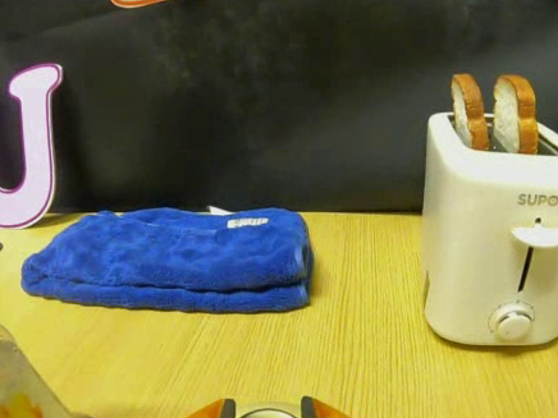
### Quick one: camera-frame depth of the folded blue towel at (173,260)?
It's about 44.4 cm away.

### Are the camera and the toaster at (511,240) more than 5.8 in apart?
Yes.

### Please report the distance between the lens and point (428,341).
Approximately 31.8 cm.

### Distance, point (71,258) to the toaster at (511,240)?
Roughly 46.2 cm.

